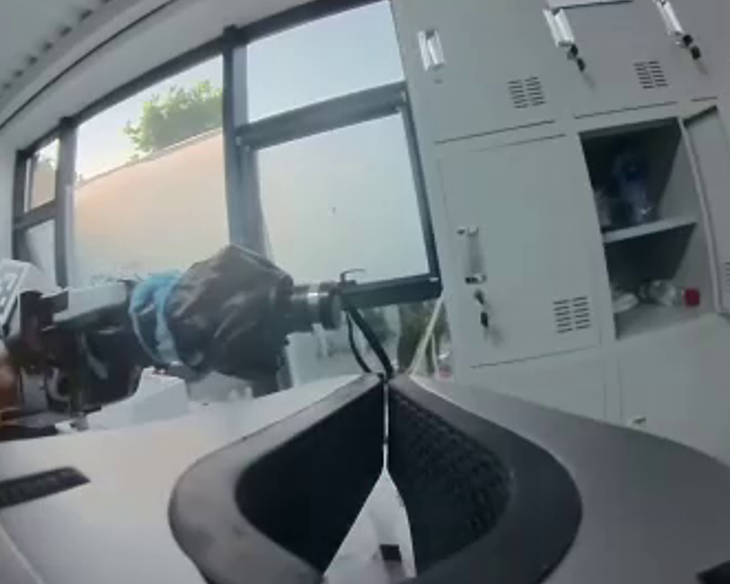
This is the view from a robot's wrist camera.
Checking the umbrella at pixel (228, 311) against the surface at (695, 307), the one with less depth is the umbrella at pixel (228, 311).
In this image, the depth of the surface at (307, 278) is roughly 1.485 m.
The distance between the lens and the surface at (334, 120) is 1.322 m.
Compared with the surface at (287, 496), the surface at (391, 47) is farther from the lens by 1.173 m.
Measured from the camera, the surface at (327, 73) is 1.352 m away.
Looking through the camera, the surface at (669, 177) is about 0.564 m away.
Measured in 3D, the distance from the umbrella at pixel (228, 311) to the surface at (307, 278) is 1.251 m.
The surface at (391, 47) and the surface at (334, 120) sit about 0.454 m from each other.
